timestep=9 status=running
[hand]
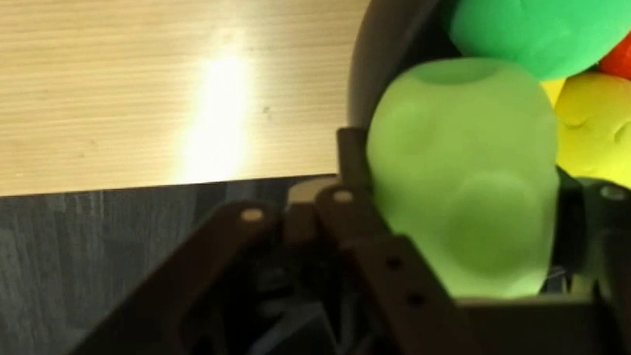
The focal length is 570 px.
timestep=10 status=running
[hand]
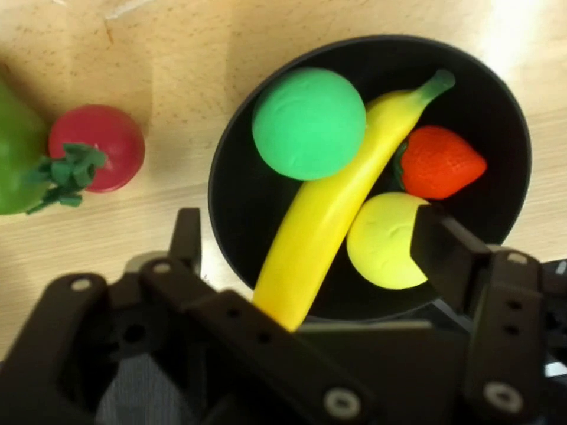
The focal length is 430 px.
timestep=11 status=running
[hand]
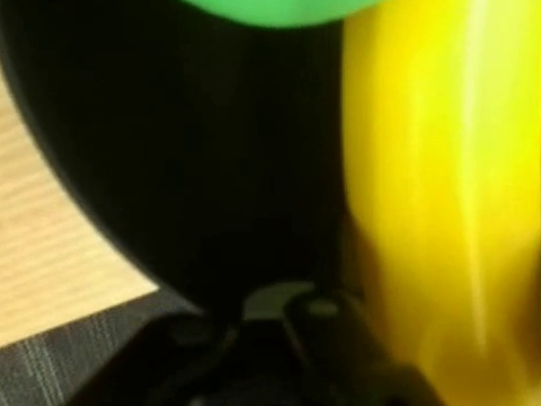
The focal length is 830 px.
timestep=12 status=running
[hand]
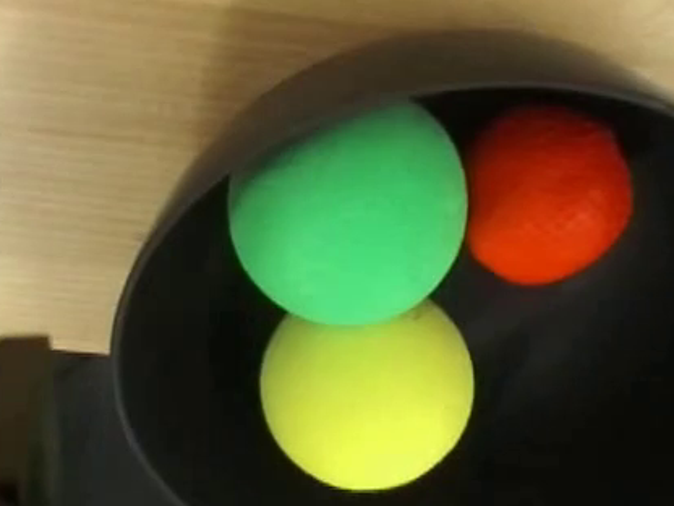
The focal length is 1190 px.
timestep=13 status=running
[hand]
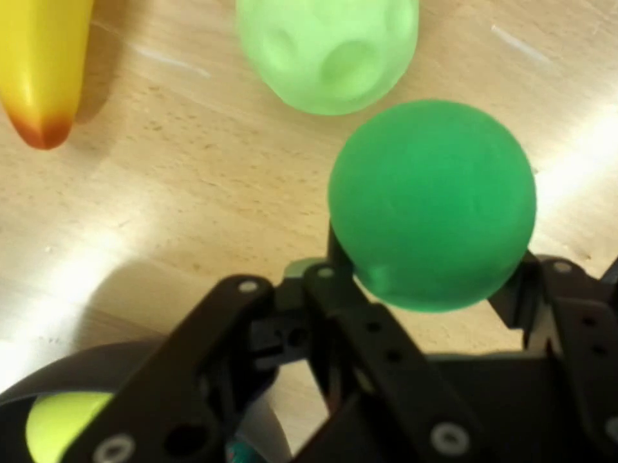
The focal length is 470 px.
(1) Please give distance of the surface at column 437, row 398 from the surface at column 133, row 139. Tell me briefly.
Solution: Somewhere around 19.7 centimetres.
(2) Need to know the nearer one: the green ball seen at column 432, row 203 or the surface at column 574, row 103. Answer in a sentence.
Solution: I'd say the green ball seen at column 432, row 203.
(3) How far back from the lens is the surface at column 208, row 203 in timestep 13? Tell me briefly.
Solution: Around 23.7 centimetres.
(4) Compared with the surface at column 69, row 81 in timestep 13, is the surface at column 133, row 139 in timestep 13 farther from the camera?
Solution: Yes
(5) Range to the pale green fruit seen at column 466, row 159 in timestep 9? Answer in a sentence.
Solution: I'd estimate 13.2 centimetres.
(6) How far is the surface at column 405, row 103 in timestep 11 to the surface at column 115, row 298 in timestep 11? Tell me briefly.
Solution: Looks like 12.7 centimetres.
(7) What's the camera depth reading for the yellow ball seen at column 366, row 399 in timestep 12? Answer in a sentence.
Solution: It's 30.8 centimetres away.
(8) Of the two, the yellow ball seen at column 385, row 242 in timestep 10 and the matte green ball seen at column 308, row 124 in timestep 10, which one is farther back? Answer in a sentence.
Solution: The yellow ball lies farther out.
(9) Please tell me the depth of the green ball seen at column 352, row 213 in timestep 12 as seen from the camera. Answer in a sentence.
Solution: It's about 26.8 centimetres away.
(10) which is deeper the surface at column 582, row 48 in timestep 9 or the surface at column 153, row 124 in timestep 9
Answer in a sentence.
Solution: My answer is the surface at column 153, row 124 in timestep 9.
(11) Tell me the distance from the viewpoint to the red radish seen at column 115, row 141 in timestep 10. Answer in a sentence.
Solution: Its depth is about 22.7 centimetres.
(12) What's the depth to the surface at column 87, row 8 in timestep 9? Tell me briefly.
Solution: Maybe 24.2 centimetres.
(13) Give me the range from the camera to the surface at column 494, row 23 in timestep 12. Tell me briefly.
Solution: Estimated at 31.2 centimetres.
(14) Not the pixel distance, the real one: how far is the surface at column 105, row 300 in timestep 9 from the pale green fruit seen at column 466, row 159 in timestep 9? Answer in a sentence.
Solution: They're about 199.0 centimetres apart.
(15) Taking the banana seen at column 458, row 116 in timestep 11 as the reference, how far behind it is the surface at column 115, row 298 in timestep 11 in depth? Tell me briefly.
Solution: 10.3 centimetres more distance.
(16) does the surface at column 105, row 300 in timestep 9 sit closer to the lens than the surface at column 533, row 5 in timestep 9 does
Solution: No
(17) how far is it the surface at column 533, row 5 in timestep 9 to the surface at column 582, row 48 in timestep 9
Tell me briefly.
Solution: Estimated: 2.1 centimetres.
